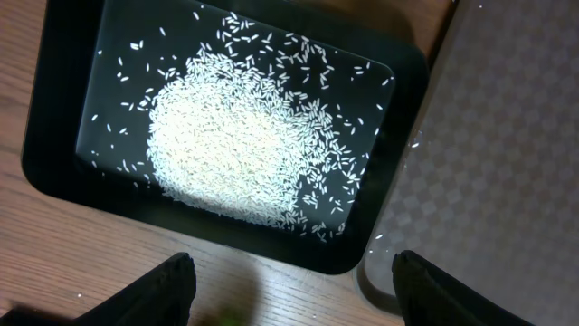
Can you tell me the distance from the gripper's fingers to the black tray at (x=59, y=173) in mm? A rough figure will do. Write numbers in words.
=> Two hundred forty-one millimetres.
